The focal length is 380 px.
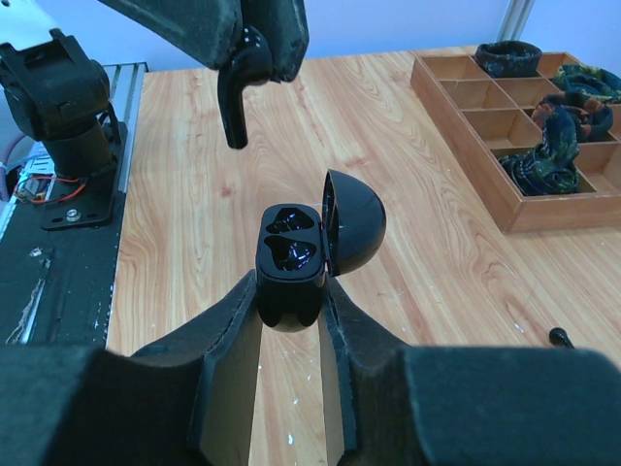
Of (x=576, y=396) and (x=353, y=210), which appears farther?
(x=353, y=210)

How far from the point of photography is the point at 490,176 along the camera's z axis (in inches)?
16.61

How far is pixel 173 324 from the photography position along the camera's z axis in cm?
32.8

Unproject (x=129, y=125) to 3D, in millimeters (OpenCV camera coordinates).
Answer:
(-256, -151, 540)

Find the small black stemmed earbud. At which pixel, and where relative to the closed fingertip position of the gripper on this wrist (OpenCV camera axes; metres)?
[233, 98], offset (-0.012, -0.053, -0.055)

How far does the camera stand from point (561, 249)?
0.39 meters

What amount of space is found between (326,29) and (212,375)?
75.0cm

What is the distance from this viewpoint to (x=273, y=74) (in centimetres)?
9.6

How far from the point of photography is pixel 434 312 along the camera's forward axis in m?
0.34

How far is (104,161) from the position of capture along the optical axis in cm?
44.3

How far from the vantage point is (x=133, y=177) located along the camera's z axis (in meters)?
0.46

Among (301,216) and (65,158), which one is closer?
(301,216)

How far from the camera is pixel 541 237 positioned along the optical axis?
40.4 centimetres

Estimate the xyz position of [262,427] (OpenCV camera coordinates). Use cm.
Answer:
(-3.3, 14.4, 27.3)

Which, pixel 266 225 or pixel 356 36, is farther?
pixel 356 36

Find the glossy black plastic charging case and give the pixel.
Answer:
[289,254]

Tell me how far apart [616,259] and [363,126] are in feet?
1.11

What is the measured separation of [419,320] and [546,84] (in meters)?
0.45

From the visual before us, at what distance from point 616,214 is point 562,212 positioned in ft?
0.22
